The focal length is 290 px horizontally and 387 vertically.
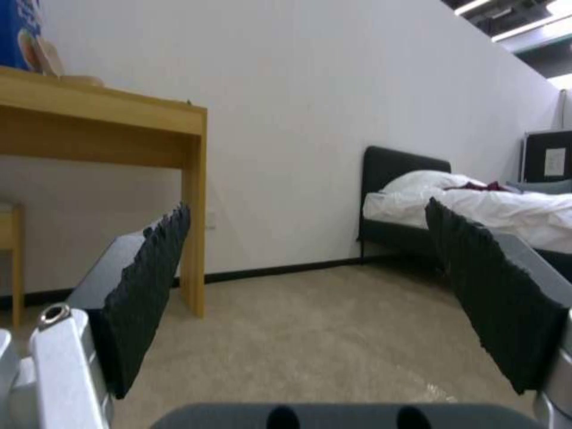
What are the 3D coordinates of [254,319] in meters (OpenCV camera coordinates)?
(-0.170, 0.400, 1.461)

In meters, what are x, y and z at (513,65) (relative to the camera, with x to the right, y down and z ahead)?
(3.160, -1.556, 4.068)

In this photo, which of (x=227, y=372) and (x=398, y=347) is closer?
(x=227, y=372)

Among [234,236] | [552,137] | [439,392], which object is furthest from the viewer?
[552,137]

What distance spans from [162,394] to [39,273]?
41.44 inches

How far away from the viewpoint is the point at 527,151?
4538 mm

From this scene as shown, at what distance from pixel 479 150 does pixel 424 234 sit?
2.298 m

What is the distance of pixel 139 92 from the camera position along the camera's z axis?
63.62 inches

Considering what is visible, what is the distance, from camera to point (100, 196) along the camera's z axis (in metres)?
1.596

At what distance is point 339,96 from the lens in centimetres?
240.3

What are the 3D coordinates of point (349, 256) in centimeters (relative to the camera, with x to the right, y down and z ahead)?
(53.4, 28.2, 253.7)

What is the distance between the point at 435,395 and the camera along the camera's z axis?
38.73 inches

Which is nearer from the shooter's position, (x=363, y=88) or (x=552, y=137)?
(x=363, y=88)

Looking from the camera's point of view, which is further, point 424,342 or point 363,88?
point 363,88

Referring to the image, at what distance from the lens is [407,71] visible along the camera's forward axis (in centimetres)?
285.3

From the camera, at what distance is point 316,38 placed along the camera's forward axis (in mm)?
2245

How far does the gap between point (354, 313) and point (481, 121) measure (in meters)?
3.249

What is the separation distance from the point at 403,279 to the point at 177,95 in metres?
1.882

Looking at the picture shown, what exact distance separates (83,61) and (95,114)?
445 millimetres

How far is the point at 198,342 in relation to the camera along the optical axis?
1.215 metres

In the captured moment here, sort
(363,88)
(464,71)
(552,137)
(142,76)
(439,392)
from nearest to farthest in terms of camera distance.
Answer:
(439,392), (142,76), (363,88), (464,71), (552,137)

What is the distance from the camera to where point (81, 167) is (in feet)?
5.075

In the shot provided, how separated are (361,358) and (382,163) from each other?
70.77 inches
